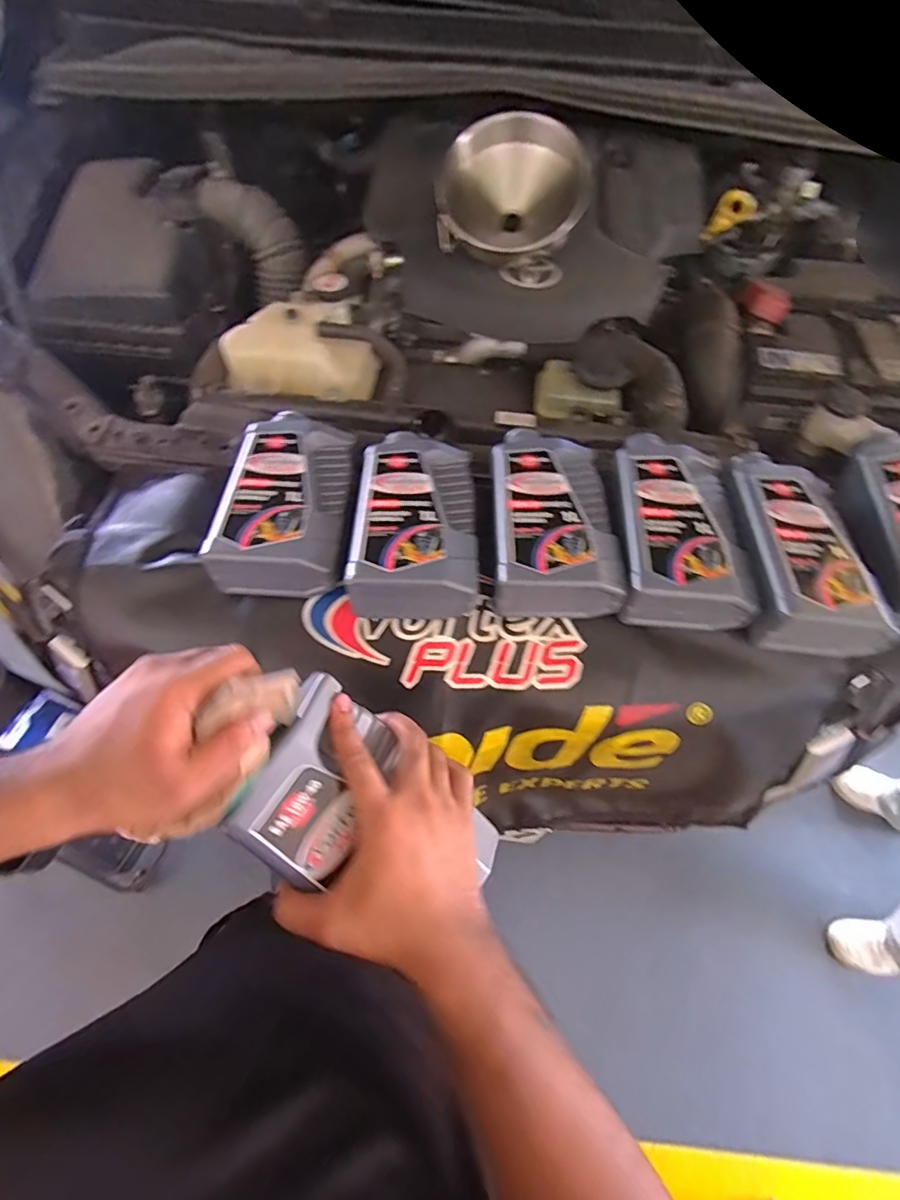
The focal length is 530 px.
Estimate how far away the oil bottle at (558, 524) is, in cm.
54.6
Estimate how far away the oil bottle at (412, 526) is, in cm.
53.8
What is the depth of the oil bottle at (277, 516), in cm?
54.6
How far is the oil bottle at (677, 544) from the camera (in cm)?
53.9
